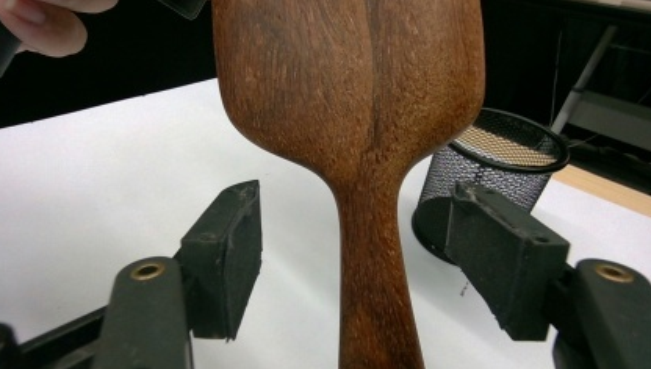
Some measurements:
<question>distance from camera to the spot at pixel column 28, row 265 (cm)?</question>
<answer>23.7 cm</answer>
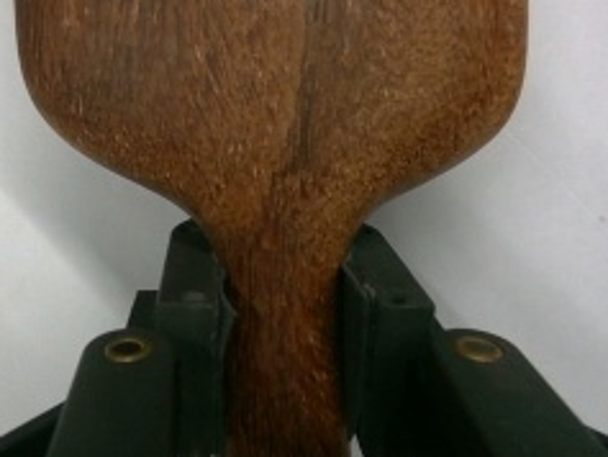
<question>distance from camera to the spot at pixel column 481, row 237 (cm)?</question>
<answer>11.7 cm</answer>
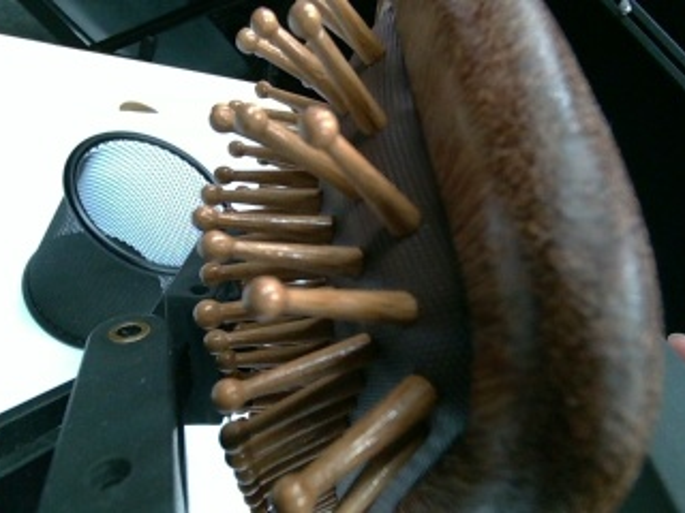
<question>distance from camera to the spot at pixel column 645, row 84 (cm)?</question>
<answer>97.1 cm</answer>
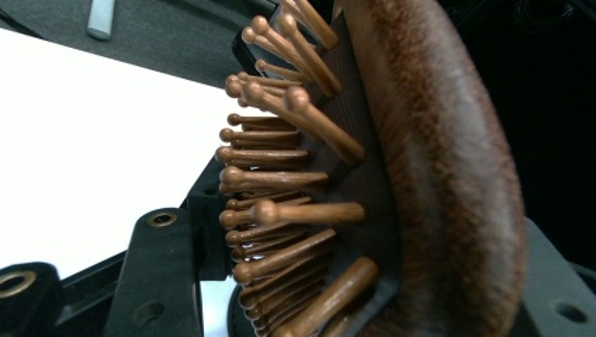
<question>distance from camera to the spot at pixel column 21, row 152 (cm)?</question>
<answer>18.7 cm</answer>
